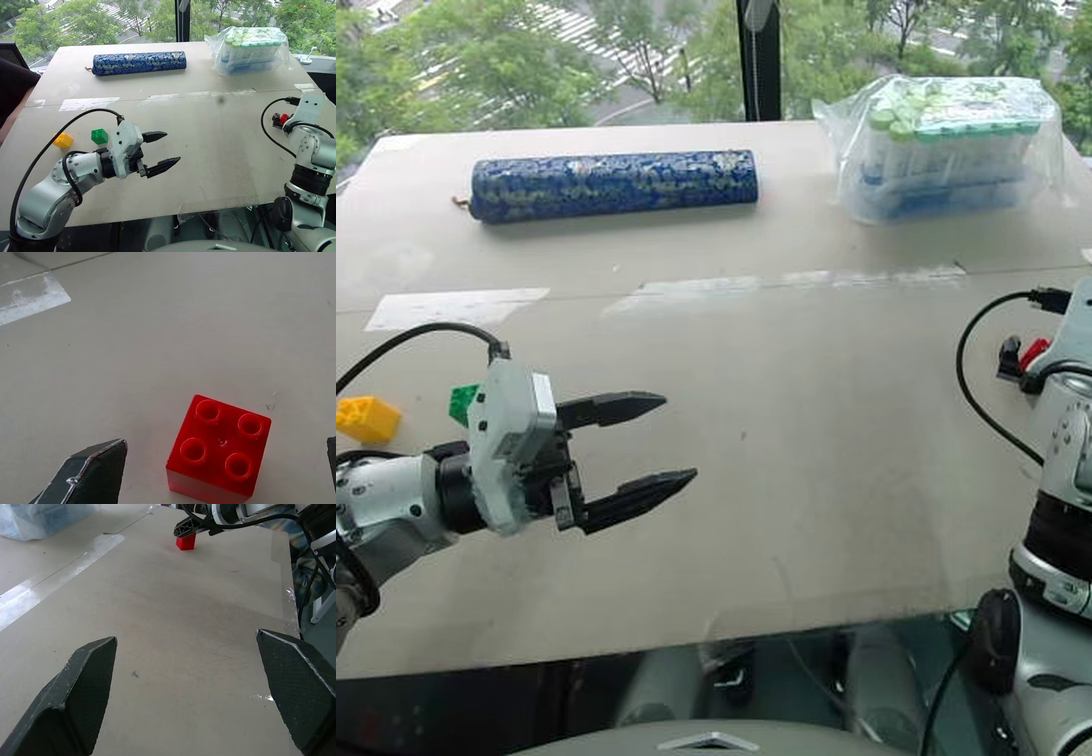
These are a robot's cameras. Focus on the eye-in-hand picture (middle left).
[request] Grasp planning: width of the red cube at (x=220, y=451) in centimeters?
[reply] 3.1
